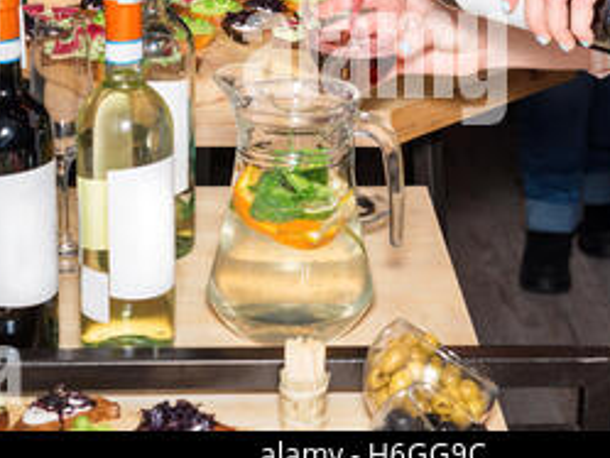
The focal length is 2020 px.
Q1. Judging by the image, how wide do you think the glass pitcher is? Roughly is fine.
A1. about 14cm

Q2. How much length does the glass pitcher have? Roughly is fine.
A2. about 22cm

Q3. Next: overall length of the glass bowl with olives near (422, 383). Roughly is fine.
A3. about 10cm

